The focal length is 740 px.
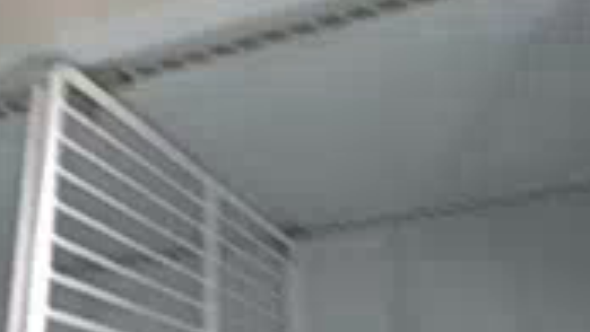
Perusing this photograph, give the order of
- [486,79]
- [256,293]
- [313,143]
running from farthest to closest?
[256,293]
[313,143]
[486,79]

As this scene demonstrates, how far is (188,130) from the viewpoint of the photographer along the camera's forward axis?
0.441m

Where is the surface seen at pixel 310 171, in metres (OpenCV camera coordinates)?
(0.009, 0.004, 0.513)

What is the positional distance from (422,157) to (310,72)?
0.453 ft

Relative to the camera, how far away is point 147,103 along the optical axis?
1.336 ft

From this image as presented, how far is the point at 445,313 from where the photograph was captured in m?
0.591

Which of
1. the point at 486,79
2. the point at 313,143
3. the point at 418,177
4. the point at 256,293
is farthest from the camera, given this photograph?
the point at 256,293

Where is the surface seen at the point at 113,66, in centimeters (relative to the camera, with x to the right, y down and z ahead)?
(-9.3, -5.1, 37.0)

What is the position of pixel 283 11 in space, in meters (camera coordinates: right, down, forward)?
(-0.006, -0.071, 0.343)

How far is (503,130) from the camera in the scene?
468 millimetres

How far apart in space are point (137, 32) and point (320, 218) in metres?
0.289

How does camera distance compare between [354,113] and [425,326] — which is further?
[425,326]

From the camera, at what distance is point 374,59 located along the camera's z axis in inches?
15.09

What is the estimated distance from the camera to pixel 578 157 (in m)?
0.508

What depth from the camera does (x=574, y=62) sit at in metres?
0.397

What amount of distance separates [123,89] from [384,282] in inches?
12.24

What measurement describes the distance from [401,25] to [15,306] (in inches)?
8.54

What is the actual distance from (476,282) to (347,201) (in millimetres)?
124

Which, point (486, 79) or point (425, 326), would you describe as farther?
point (425, 326)

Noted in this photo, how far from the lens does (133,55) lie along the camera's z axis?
0.364m

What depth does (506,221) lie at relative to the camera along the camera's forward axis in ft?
1.948

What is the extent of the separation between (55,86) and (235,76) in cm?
9.3
